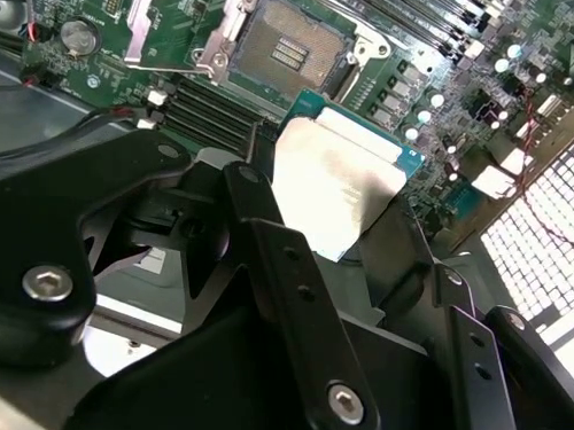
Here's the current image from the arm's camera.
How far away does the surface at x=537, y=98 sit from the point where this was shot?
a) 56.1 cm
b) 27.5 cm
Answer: b) 27.5 cm
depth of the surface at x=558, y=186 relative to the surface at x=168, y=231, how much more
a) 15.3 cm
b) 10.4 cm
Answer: a) 15.3 cm
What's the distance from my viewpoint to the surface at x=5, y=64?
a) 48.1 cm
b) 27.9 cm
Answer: b) 27.9 cm
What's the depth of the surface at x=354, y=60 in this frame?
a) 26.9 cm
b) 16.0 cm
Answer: a) 26.9 cm
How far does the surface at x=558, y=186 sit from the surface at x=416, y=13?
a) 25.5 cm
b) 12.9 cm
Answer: b) 12.9 cm
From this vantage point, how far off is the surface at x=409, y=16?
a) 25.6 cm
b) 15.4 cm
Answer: a) 25.6 cm
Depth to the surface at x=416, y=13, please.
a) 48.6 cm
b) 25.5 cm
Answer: b) 25.5 cm
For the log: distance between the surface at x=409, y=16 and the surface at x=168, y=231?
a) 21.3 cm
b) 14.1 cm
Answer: a) 21.3 cm
